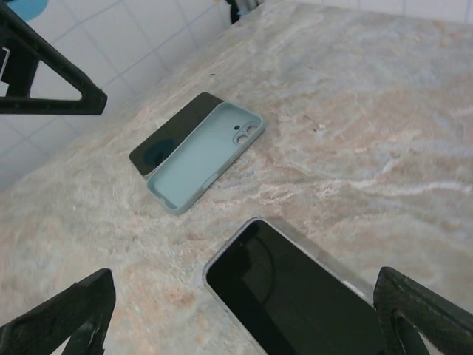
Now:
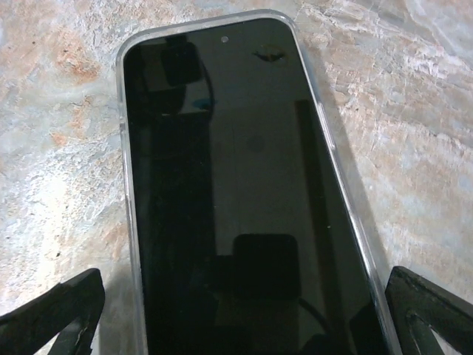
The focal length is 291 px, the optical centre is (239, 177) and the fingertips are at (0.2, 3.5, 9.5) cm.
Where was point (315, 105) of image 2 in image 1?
[295, 244]
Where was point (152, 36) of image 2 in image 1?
[213, 262]
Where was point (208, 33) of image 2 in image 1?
[233, 245]
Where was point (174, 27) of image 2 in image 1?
[217, 252]
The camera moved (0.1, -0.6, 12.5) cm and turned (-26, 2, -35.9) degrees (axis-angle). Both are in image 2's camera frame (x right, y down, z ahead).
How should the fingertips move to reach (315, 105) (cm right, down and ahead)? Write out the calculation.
Match in image 1: (295, 244)
Lens distortion: small
Corrected for the turn = (295, 244) rotated by (26, -2, 35.9) degrees = (275, 135)
Shift in x = 275 − 315 = -40 px
Pixels from centre = 275 − 239 = 36 px
Depth = (focal length × move right − pixels from centre × move ahead) ÷ shift = (291 × 0.1 − 36 × 12.5) ÷ (-40) = (29.1 − 450) ÷ (-40) = -420.9 ÷ (-40) = 10.5 cm
Right of the camera = (x − centre x) × depth ÷ focal length = (315 − 239) × 10.5 ÷ 291 = 2.7 cm
Down from the camera = (y − centre y) × depth ÷ focal length = (105 − 177) × 10.5 ÷ 291 = -2.6 cm
Offset = (right, down, depth) − fingertips = (2.7, -2.6, 10.5) − (0.2, 3.5, 9.5) = (2.5, -6.1, 1.0) cm
Is that point where the fingertips would close? no
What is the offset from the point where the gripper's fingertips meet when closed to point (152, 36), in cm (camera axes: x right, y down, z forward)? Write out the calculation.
Match in image 1: (213, 262)
Lens distortion: small
Corrected for the turn = (213, 262) rotated by (26, -2, 35.9) degrees = (199, 101)
Shift in y = 101 − 36 = 65 px
Pixels from centre = 101 − 177 = -76 px
Depth = (focal length × move down − pixels from centre × move ahead) ÷ shift = (291 × (-0.6) − (-76) × 12.5) ÷ 65 = (-174.6 − (-950)) ÷ 65 = 775.4 ÷ 65 = 11.9 cm
Right of the camera = (x − centre x) × depth ÷ focal length = (152 − 239) × 11.9 ÷ 291 = -3.6 cm
Down from the camera = (y − centre y) × depth ÷ focal length = (36 − 177) × 11.9 ÷ 291 = -5.8 cm
Offset = (right, down, depth) − fingertips = (-3.6, -5.8, 11.9) − (0.2, 3.5, 9.5) = (-3.8, -9.3, 2.4) cm
Is that point where the fingertips would close? no
